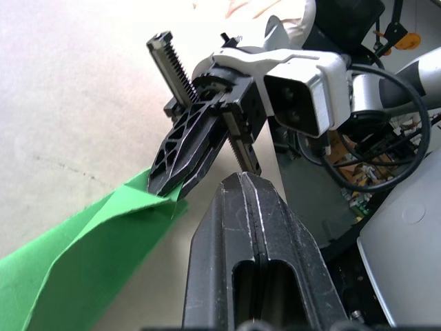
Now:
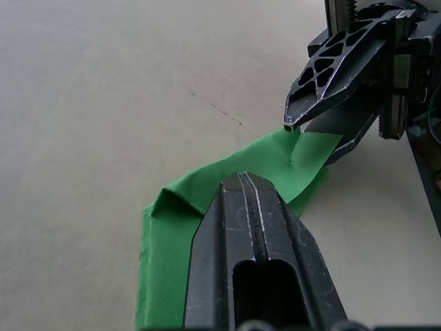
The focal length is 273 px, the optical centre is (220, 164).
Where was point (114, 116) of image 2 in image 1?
out of view
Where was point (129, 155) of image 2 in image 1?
out of view
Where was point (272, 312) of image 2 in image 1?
on the gripper
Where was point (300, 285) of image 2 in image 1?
on the gripper
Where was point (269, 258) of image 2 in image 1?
on the gripper
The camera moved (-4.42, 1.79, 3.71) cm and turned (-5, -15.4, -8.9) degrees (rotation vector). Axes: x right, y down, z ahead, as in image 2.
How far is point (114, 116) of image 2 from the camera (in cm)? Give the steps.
In image 1: out of view, so can't triangulate
Depth by eye ≈ 10.7 cm
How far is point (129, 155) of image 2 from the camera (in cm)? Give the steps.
In image 1: out of view, so can't triangulate
Depth by eye ≈ 10.2 cm
